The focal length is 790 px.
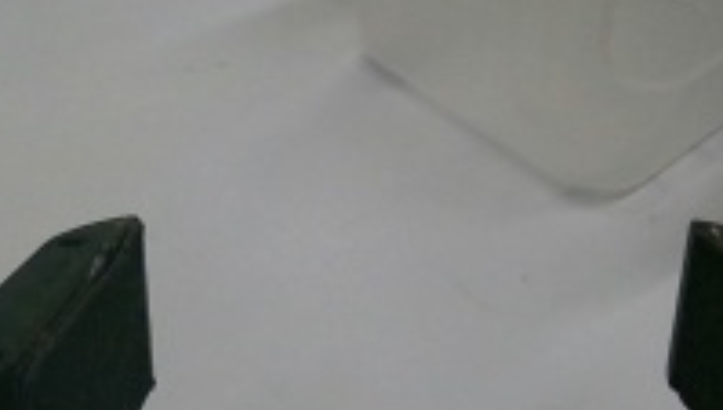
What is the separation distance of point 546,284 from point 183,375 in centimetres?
10.7

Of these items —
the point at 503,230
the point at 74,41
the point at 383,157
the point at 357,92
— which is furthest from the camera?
the point at 74,41

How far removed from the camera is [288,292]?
230mm

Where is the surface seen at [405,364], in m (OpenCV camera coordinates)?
(0.012, 0.043, 0.212)

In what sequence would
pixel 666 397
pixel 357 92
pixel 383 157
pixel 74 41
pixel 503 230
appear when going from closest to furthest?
pixel 666 397 → pixel 503 230 → pixel 383 157 → pixel 357 92 → pixel 74 41

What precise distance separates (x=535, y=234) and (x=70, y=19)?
22.4 cm

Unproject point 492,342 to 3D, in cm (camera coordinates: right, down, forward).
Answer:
(3.6, 3.8, 21.7)

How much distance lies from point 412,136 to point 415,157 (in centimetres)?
1.2

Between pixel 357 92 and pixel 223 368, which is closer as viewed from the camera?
pixel 223 368

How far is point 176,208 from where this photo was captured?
0.839 feet

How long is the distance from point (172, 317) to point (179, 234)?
0.034 meters

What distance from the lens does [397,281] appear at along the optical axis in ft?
0.768

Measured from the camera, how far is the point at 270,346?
8.49 inches

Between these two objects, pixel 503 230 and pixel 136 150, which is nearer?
pixel 503 230

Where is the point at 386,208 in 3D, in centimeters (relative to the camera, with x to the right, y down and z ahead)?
(0.8, 0.1, 25.7)

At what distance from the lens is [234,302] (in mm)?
227

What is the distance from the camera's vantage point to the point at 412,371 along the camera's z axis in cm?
21.0

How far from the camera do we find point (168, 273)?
0.235 meters

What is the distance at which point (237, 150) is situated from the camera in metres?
0.278

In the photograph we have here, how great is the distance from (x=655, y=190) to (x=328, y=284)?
11.6 centimetres

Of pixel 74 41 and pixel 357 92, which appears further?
pixel 74 41

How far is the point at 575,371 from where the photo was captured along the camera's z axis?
211 millimetres

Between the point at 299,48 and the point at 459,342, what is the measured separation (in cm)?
15.8
